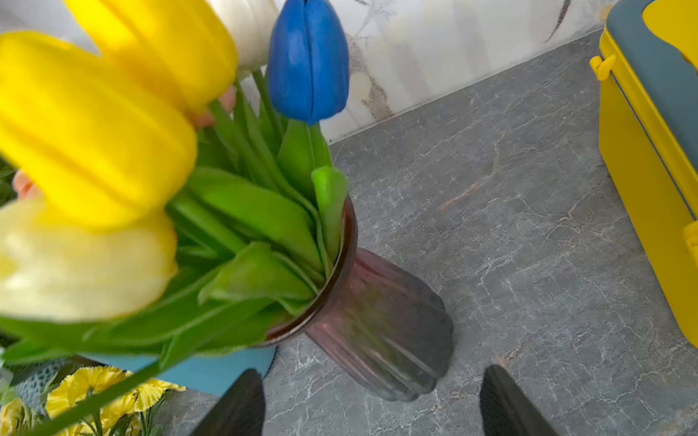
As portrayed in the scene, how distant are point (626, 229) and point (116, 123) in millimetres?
392

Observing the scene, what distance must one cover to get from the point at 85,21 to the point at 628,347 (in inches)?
14.82

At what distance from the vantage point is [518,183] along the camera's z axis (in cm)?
39.0

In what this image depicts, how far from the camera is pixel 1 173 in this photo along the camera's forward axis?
0.765ft

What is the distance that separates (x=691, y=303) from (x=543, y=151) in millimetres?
204

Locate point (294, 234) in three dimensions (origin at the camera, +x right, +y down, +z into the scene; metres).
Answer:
(-0.023, 0.006, 0.151)

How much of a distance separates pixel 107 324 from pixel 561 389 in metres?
0.32

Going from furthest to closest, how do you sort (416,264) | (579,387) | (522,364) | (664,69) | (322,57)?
(416,264) → (522,364) → (579,387) → (664,69) → (322,57)

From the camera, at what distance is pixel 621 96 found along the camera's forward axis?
25.3cm

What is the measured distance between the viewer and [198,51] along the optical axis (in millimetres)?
95

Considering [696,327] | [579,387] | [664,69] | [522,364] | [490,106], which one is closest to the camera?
[664,69]

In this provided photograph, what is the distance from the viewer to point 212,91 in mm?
103

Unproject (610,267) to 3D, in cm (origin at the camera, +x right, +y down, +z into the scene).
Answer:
(23.6, 4.1, 30.9)

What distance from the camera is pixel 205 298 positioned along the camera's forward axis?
0.12 meters

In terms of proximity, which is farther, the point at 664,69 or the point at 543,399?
the point at 543,399

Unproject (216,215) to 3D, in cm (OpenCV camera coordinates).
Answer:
(-4.5, -0.1, 12.3)

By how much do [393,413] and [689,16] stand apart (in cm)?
37.5

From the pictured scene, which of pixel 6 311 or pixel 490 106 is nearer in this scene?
pixel 6 311

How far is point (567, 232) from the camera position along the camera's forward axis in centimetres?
34.1

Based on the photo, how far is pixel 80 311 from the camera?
0.10 m

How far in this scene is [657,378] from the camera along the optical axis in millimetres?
263

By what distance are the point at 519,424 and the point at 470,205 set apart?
352mm

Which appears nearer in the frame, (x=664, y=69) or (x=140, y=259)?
(x=140, y=259)
